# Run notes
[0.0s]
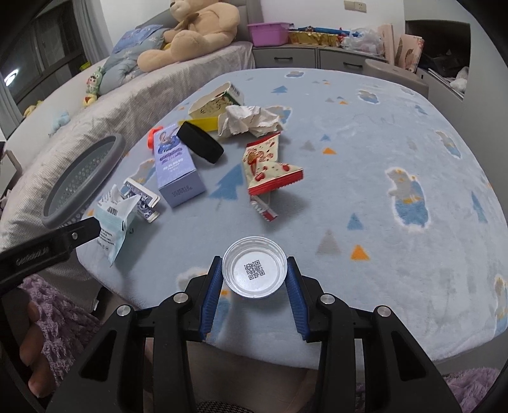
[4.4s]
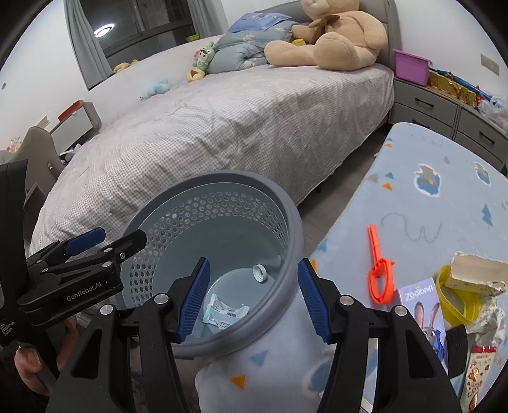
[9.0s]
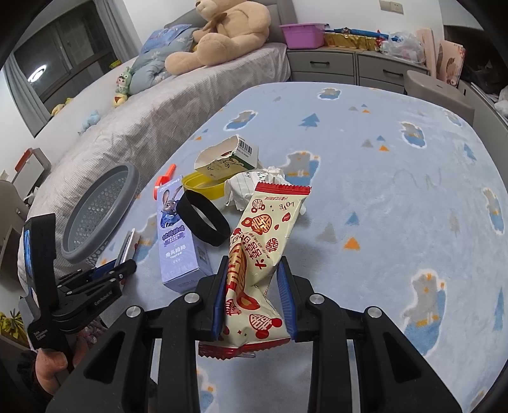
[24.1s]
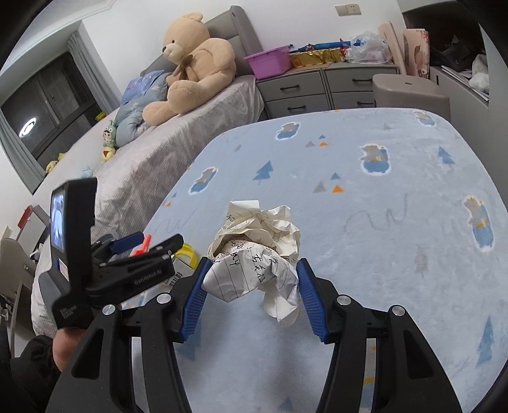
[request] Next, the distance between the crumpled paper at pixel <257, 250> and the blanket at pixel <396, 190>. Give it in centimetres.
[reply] 22.7cm
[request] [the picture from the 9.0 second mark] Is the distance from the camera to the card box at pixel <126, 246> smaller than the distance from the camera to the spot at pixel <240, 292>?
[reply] nope
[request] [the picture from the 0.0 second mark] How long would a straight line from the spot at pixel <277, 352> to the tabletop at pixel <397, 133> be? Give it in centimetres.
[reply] 32.9cm
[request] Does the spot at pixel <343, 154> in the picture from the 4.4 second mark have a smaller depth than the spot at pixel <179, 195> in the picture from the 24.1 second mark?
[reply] nope
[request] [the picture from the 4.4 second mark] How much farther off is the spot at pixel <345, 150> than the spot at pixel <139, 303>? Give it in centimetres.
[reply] 50.5cm
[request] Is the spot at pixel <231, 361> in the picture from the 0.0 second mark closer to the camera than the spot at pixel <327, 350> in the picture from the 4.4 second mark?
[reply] nope
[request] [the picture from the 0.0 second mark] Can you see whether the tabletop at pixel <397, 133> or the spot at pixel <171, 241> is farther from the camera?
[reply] the tabletop at pixel <397, 133>
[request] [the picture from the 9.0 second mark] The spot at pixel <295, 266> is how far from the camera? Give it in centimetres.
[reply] 17.6cm
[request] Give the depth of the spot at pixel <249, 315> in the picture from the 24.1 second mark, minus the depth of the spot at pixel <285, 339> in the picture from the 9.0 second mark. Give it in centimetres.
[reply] 11.2cm
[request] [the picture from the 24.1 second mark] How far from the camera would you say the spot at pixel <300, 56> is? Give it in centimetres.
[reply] 99.0cm
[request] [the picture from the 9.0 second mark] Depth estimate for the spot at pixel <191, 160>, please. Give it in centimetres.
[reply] 33.1cm
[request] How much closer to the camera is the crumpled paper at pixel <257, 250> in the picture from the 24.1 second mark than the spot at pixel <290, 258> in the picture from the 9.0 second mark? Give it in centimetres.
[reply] 7.4cm
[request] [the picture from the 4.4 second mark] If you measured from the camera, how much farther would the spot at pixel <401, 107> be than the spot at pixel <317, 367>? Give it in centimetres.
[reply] 69.7cm
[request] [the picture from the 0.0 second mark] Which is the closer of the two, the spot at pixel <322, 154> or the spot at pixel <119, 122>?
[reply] the spot at pixel <322, 154>
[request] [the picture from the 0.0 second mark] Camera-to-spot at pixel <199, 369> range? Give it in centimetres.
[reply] 42.5cm
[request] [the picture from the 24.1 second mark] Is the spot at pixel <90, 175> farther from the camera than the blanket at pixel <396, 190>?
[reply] yep
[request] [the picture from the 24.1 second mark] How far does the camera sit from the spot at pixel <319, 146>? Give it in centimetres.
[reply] 34.2cm
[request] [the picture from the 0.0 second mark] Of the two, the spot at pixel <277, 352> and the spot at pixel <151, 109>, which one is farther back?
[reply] the spot at pixel <151, 109>
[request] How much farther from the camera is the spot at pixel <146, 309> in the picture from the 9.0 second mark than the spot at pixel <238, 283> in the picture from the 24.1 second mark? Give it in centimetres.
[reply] 7.8cm
